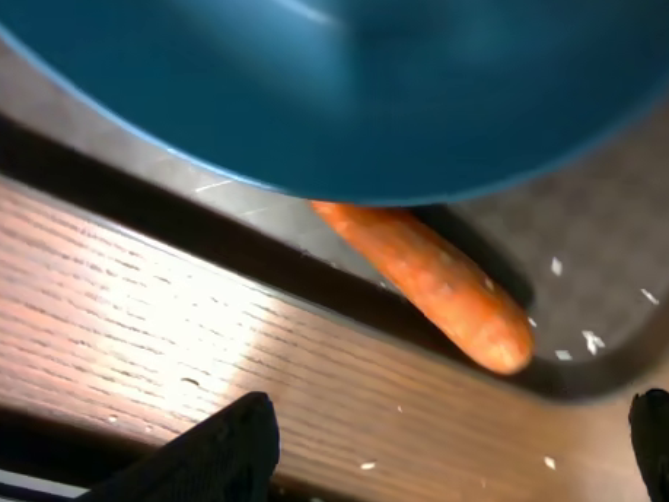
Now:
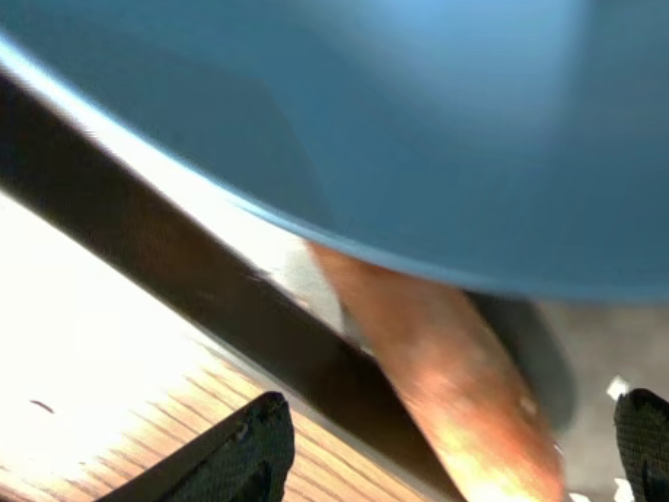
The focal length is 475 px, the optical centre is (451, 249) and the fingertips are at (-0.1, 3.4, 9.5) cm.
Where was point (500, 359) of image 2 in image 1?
[462, 259]
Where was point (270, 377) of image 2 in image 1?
[326, 309]
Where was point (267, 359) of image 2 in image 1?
[320, 297]
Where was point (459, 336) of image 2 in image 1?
[430, 247]
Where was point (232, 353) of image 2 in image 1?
[298, 297]
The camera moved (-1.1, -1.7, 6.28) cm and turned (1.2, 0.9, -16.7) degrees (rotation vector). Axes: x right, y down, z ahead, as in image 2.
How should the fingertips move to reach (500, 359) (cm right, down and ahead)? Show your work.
Same point in image 1: (462, 259)
Lens distortion: small
Corrected for the turn = (462, 259) rotated by (-1.2, -0.9, 16.7) degrees = (450, 270)
Disparity in y = 270 − 359 = -89 px
Pixels from centre = 270 − 249 = 21 px
Depth = (focal length × move down − pixels from centre × move ahead) ÷ disparity = (475 × (-1.7) − 21 × 6.28) ÷ (-89) = (-807.5 − 131.88) ÷ (-89) = -939.38 ÷ (-89) = 10.6 cm
Right of the camera = (x − centre x) × depth ÷ focal length = (500 − 451) × 10.6 ÷ 475 = 1.1 cm
Down from the camera = (y − centre y) × depth ÷ focal length = (359 − 249) × 10.6 ÷ 475 = 2.5 cm
From the fingertips = (right, down, depth) − fingertips = (1.1, 2.5, 10.6) − (-0.1, 3.4, 9.5) = (1.2, -0.9, 1.1) cm
Between the fingers? maybe
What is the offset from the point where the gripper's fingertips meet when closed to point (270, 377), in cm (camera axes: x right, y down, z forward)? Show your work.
Same point in image 1: (326, 309)
Lens distortion: small
Corrected for the turn = (326, 309) rotated by (-1.2, -0.9, 16.7) degrees = (304, 279)
Disparity in y = 279 − 377 = -98 px
Pixels from centre = 279 − 249 = 30 px
Depth = (focal length × move down − pixels from centre × move ahead) ÷ disparity = (475 × (-1.7) − 30 × 6.28) ÷ (-98) = (-807.5 − 188.4) ÷ (-98) = -995.9 ÷ (-98) = 10.2 cm
Right of the camera = (x − centre x) × depth ÷ focal length = (270 − 451) × 10.2 ÷ 475 = -3.9 cm
Down from the camera = (y − centre y) × depth ÷ focal length = (377 − 249) × 10.2 ÷ 475 = 2.7 cm
From the fingertips = (right, down, depth) − fingertips = (-3.9, 2.7, 10.2) − (-0.1, 3.4, 9.5) = (-3.8, -0.7, 0.7) cm
Between the fingers? maybe
